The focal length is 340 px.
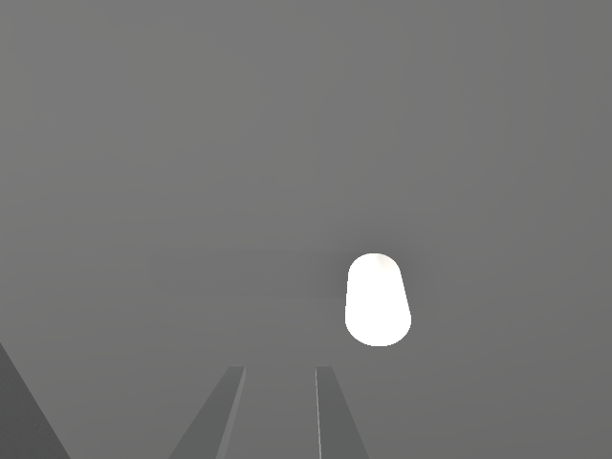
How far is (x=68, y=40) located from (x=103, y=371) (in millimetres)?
264

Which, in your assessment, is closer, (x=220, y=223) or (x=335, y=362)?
(x=220, y=223)

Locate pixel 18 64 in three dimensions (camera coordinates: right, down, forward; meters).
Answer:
(-0.186, -0.107, 0.218)

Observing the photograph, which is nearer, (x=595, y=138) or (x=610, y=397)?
(x=595, y=138)

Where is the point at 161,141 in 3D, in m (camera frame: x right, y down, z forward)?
(-0.095, -0.058, 0.221)

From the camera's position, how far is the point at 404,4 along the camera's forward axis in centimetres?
17.5

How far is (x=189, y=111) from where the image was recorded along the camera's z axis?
21.1 cm

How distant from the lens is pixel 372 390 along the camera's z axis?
263 millimetres

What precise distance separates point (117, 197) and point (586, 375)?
0.349 metres

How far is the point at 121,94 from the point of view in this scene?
8.42 inches

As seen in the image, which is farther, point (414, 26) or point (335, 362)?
point (335, 362)

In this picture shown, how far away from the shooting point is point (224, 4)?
18.8 centimetres

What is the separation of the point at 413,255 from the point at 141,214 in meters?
0.192

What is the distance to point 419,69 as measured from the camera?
18.4 cm

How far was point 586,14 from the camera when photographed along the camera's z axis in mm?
165

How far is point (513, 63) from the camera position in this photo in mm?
177
